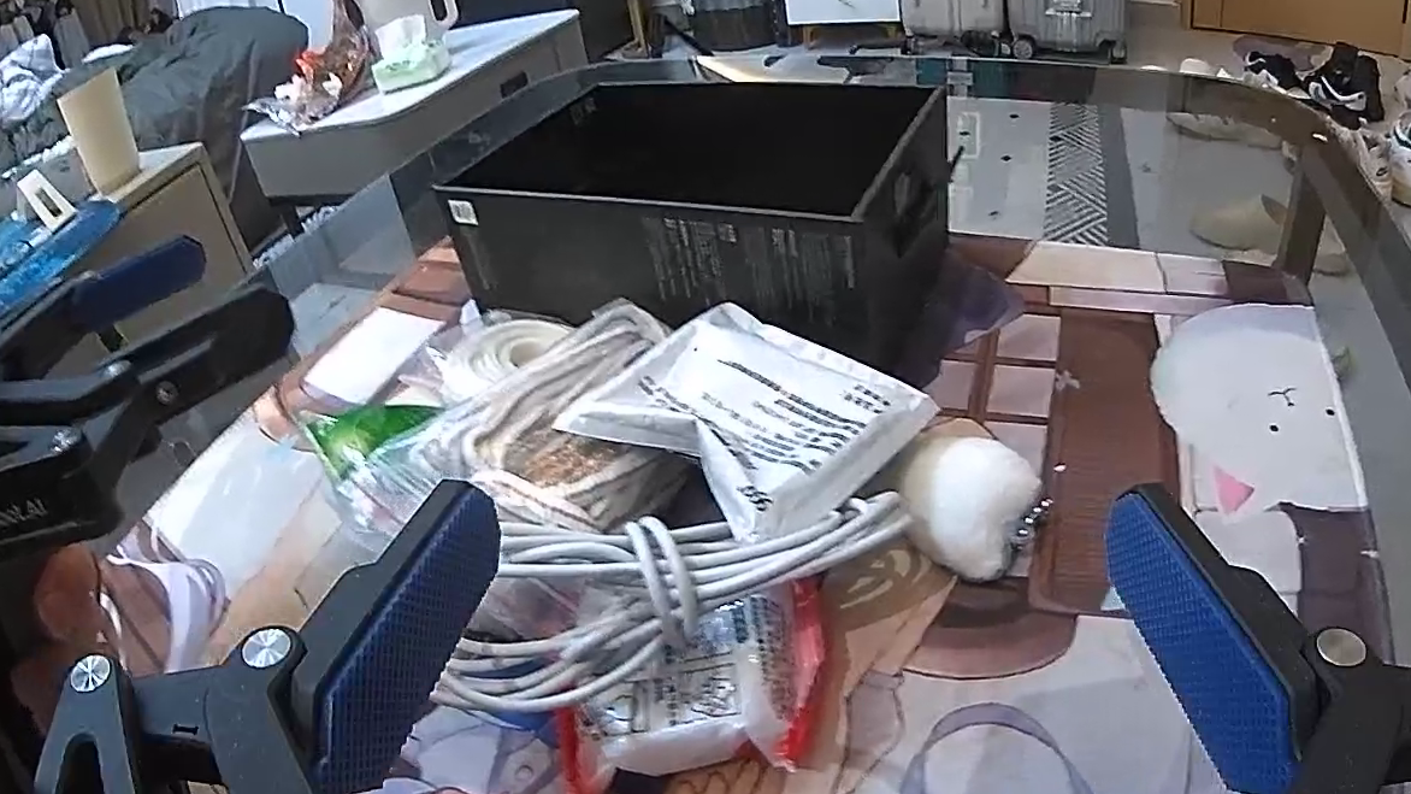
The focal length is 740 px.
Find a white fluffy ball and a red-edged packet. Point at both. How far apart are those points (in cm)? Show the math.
White fluffy ball: at (968, 501), depth ≈ 18.4 cm
Red-edged packet: at (697, 694), depth ≈ 14.1 cm
Gap in the image plane ≈ 7.3 cm
Depth gap = 18.4 - 14.1 = 4.3 cm
Distance = sqrt(gap in the image plane^2 + depth gap^2) = sqrt(7.3^2 + 4.3^2) = 8.5 cm
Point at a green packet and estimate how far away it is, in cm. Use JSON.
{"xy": [360, 429], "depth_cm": 19.7}
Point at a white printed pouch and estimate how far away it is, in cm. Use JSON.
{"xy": [769, 405], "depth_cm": 19.6}
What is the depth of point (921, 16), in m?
1.993
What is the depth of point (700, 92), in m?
0.333
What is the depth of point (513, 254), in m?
0.268
